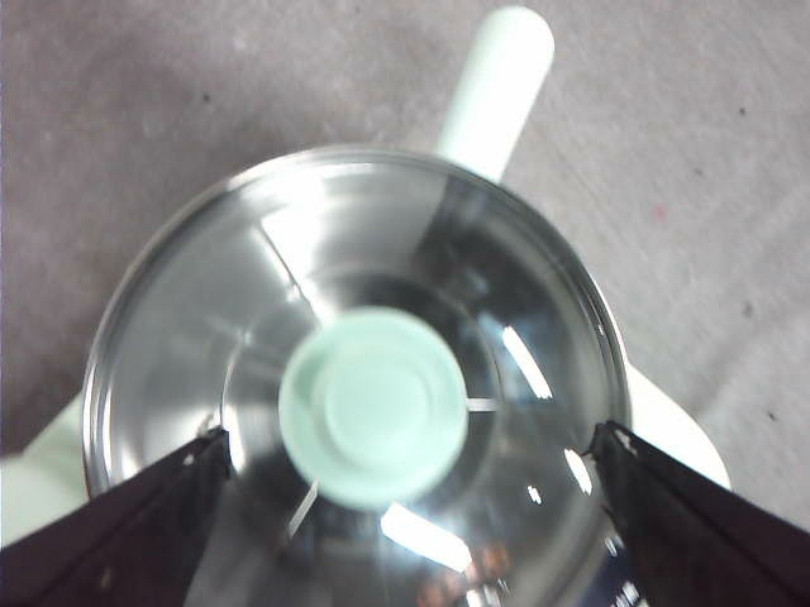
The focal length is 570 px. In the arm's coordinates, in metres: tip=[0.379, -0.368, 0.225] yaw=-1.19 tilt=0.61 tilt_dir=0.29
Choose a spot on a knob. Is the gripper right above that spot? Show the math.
Knob: at (372, 407)
Where the gripper would land: (417, 442)
Offset right in the image ≈ -0.010 m
Offset up in the image ≈ 0.007 m
Image right, in the arm's axes = (cos(yaw), sin(yaw)) = (cos(-1.19), sin(-1.19)) = (0.372, -0.928)
Image up, in the arm's axes = (-sin(yaw), cos(yaw)) = (0.928, 0.372)
Move = offset right × image right + offset up × image up = -0.010 × (0.372, -0.928) + 0.007 × (0.928, 0.372) = (0.003, 0.012) m
Goal = tip + move = (0.379, -0.368) + (0.003, 0.012) = (0.382, -0.356) m
Distance to move = √(0.003² + 0.012²) = 0.012 m
Lined up (within 0.02 m)? 0.012 < 0.02, so yes
